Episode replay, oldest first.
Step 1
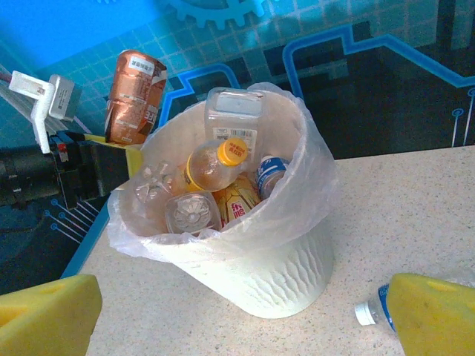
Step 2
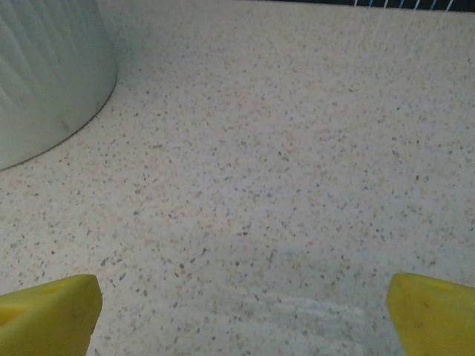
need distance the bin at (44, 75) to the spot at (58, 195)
Around 3.2 inches
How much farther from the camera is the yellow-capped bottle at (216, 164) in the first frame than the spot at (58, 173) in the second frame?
5.1 inches
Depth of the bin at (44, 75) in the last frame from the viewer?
Around 7.4 inches
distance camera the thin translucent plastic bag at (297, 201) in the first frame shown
Around 11.1 inches
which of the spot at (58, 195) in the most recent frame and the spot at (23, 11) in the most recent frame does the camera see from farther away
The spot at (58, 195) in the most recent frame
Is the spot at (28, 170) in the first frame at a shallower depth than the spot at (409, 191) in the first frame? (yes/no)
Yes
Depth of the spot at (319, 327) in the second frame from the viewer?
Around 5.9 inches
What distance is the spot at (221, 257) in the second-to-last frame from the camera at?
Around 11.7 inches
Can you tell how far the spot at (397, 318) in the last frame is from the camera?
Around 3.5 inches
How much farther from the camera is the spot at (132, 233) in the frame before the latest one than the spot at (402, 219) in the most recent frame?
5.2 inches
